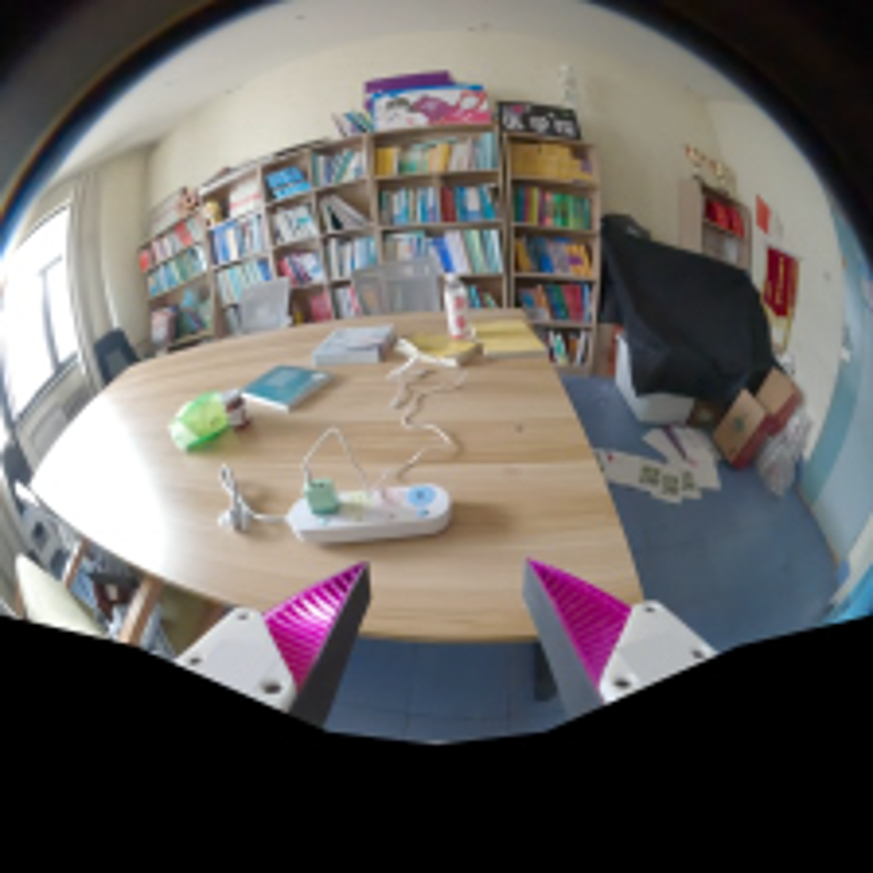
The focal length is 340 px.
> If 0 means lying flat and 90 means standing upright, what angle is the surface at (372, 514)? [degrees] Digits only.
2
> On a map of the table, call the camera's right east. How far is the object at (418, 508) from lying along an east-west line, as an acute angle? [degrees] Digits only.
6
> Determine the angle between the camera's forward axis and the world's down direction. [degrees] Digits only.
54
